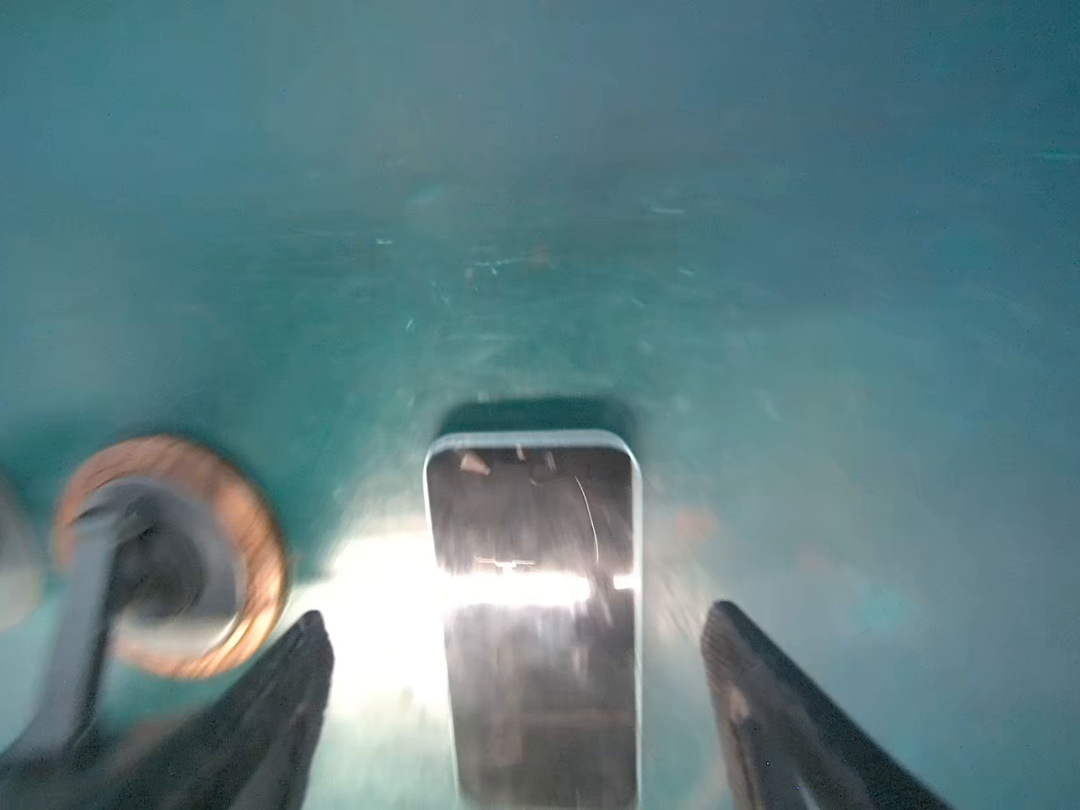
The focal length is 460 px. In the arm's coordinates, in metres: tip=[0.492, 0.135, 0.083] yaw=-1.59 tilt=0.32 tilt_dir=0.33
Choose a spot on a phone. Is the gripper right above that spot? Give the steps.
Phone: pixel (529, 499)
Spot straight below the gripper: (524, 497)
Offset right in the picture ≈ 0.002 m
Offset up in the picture ≈ 0.000 m
Picture right, in the arm's axes = (cos(yaw), sin(yaw)) = (cos(-1.59), sin(-1.59)) = (-0.019, -1.000)
Picture up, in the arm's axes = (-sin(yaw), cos(yaw)) = (1.000, -0.019)
Move = offset right × picture right + offset up × picture up = 0.002 × (-0.019, -1.000) + 0.000 × (1.000, -0.019) = (0.000, -0.002) m
Target = tip + move = (0.492, 0.135) + (0.000, -0.002) = (0.492, 0.133) m
Length of the move = √(0.000² + (-0.002)²) = 0.002 m
Lined up (within 0.02 m)? 0.002 < 0.02, so yes
